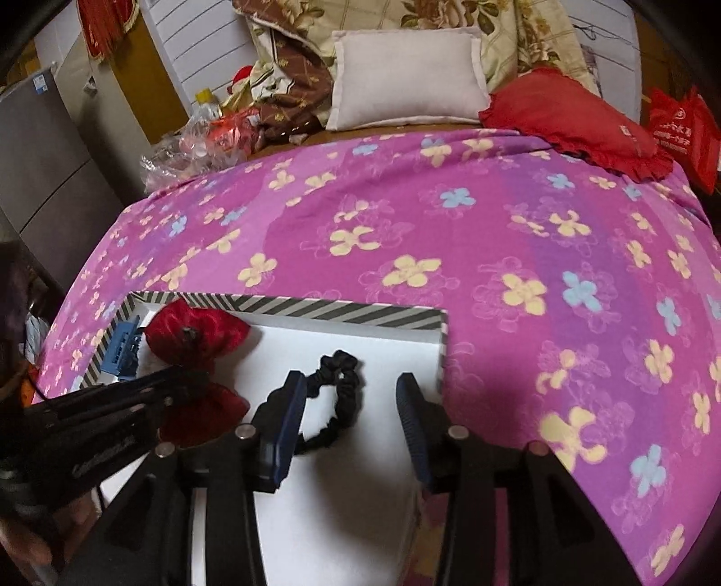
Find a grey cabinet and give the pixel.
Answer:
(40, 157)

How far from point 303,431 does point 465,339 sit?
115mm

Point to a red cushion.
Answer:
(572,121)

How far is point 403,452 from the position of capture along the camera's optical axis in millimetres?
132

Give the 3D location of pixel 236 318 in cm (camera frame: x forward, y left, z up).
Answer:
(19.5, 8.3, -0.7)

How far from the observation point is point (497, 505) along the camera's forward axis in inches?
3.93

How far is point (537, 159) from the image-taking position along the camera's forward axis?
275mm

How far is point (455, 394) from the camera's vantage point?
0.14m

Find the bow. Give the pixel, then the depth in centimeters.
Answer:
[194, 338], 16.7 centimeters

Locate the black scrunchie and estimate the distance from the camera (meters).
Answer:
(342, 399), 0.145 meters

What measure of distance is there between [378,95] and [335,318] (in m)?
0.61

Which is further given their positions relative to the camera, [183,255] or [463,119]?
[463,119]

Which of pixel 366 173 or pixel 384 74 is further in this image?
pixel 384 74

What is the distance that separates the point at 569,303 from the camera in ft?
0.50

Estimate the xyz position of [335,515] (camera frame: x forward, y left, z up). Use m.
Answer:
(0.118, 0.007, -0.111)

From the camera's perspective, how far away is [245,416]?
164 mm

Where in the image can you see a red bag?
[685, 131]

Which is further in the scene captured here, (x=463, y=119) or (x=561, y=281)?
(x=463, y=119)

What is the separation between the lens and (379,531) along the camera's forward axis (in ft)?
0.35

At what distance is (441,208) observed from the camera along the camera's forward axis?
0.810 feet

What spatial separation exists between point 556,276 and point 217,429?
0.27m

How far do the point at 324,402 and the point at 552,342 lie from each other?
0.15m
